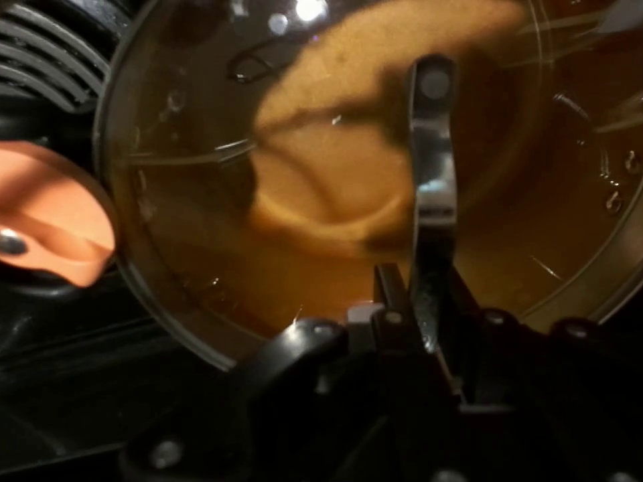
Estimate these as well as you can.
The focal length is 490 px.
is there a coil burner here Yes
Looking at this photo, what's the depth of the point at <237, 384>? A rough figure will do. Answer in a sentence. It's about 10 cm away.
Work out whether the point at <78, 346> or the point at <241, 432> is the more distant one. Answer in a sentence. My answer is the point at <78, 346>.
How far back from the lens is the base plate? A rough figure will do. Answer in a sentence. I don't see a base plate.
